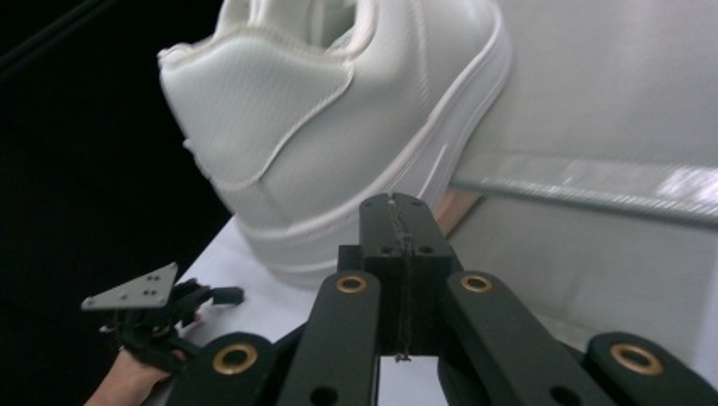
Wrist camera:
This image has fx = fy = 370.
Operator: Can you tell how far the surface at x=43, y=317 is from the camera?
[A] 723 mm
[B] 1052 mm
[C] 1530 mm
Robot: B
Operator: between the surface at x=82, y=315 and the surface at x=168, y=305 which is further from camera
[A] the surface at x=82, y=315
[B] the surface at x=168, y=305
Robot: A
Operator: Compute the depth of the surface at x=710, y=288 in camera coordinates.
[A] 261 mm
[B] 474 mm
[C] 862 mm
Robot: A
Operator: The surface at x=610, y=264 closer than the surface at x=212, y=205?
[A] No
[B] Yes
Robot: B
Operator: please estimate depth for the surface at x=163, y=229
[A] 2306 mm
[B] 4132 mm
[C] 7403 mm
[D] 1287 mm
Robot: D
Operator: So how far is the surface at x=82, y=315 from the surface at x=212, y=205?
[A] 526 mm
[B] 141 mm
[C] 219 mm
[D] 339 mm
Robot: A
